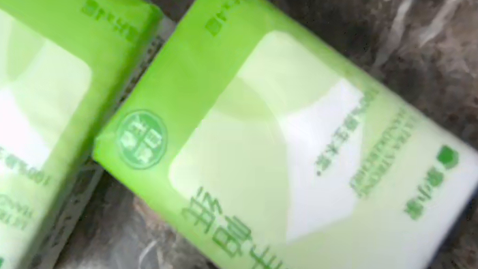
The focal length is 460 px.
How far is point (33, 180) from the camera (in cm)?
10.1
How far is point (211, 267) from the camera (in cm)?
12.3
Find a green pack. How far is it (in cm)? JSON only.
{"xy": [316, 185], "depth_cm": 9.5}
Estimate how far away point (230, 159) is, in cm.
9.7
